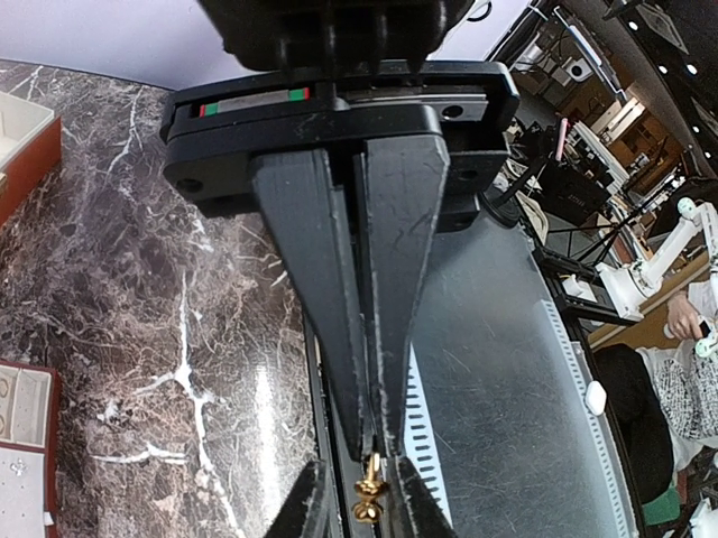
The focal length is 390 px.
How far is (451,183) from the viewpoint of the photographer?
12.5 centimetres

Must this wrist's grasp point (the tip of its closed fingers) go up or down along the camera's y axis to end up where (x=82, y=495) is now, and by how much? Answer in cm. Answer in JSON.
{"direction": "down", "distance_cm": 10.1}

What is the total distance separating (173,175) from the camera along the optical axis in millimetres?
91

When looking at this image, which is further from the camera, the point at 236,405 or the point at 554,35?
the point at 554,35

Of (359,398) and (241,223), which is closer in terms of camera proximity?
(359,398)

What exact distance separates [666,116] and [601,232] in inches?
72.79

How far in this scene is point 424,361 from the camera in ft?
1.354

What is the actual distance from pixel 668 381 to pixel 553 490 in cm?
64.9

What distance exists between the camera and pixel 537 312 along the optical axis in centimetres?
60.5

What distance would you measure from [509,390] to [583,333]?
32.6 centimetres

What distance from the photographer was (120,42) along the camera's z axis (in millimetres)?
458

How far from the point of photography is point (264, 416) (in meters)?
0.295

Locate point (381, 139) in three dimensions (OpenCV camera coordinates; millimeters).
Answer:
(8, -30, 86)

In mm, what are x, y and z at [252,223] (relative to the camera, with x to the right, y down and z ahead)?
(-106, -51, 413)

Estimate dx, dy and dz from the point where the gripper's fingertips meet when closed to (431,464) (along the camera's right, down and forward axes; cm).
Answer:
(7.7, 13.5, 24.5)

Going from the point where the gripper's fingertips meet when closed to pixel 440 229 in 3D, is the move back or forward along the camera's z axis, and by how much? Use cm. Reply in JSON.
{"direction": "forward", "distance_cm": 5.2}

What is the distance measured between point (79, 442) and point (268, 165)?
258 mm

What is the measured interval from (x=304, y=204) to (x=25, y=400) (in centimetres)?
25.8

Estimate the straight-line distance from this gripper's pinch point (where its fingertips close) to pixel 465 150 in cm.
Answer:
9.8

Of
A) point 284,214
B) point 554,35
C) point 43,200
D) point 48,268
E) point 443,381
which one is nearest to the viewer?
point 284,214

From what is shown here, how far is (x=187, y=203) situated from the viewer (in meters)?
0.384

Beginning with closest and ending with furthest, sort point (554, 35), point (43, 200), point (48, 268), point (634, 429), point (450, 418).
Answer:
point (48, 268) < point (43, 200) < point (450, 418) < point (554, 35) < point (634, 429)

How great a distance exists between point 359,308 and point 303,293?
13 millimetres

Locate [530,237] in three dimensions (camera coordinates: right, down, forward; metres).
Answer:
(0.390, -0.072, 0.768)

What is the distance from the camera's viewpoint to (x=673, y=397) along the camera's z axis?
690 mm

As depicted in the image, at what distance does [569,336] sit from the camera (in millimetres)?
616
